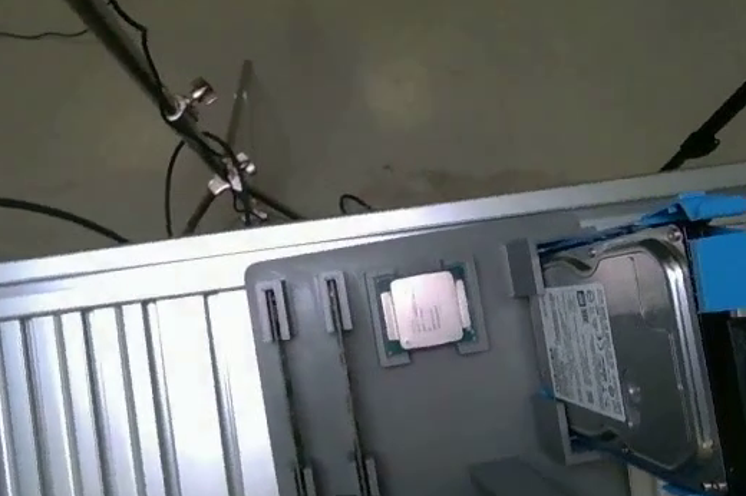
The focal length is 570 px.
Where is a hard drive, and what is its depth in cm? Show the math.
Position in the image: (652, 376)
Opposite edges: (635, 232), (665, 479)
Size in the image = √((665 - 635)² + (479 - 232)²) = 249 px
Actual size ≈ 10.0 cm
Depth = focal length × actual size / size in the image = 570 × 10.0 / 249 = 22.9 cm
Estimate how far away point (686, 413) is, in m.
0.20
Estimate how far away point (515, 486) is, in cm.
29.3
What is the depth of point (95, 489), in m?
0.35
